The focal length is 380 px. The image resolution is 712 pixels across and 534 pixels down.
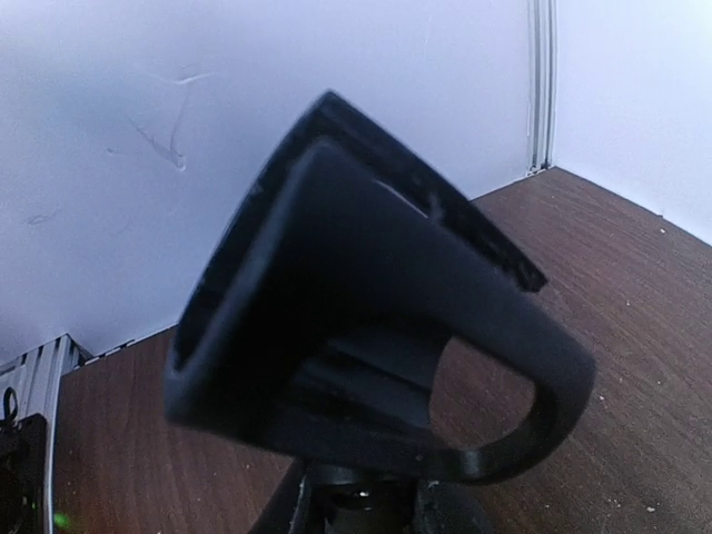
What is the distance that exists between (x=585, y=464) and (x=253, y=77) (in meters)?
0.42

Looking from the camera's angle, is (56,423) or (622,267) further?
(622,267)

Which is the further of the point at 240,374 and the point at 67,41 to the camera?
the point at 67,41

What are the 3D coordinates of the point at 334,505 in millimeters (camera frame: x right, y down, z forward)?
(-6, 49, 66)

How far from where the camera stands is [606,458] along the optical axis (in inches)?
7.22

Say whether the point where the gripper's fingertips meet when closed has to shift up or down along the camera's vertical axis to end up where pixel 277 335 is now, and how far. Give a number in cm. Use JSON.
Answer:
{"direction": "up", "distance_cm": 4.7}

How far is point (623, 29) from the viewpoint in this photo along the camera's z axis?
13.23 inches

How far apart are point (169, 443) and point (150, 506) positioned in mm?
54

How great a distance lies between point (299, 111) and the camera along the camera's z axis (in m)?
0.36

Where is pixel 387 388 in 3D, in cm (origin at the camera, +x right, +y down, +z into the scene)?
(0.4, 1.9, 5.6)

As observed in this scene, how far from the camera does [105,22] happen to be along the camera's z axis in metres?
0.23

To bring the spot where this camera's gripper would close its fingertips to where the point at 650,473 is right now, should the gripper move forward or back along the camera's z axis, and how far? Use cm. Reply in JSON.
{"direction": "forward", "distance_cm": 7.3}

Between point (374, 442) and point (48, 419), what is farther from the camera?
point (48, 419)

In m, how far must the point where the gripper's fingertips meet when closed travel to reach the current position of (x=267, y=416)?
0.06

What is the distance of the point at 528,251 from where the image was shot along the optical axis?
0.36 meters

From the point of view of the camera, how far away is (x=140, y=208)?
33.3 centimetres

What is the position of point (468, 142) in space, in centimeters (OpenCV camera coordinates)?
(14.7, -16.6, 48.7)

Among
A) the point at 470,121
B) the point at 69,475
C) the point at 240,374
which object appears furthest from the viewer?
the point at 470,121

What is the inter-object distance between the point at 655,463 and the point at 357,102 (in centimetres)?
42.5

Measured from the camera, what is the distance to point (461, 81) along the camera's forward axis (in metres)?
0.43

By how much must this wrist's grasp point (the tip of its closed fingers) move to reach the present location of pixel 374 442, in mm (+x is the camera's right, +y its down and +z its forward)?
(0, -29, -41)

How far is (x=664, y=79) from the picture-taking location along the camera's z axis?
1.047ft

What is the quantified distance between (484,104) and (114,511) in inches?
23.43

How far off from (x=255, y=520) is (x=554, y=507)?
0.592 ft

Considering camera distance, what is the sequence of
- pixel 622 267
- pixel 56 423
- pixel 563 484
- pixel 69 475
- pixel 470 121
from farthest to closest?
pixel 470 121 → pixel 622 267 → pixel 56 423 → pixel 69 475 → pixel 563 484

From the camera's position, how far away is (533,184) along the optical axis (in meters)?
0.47

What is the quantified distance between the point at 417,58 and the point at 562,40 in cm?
24.4
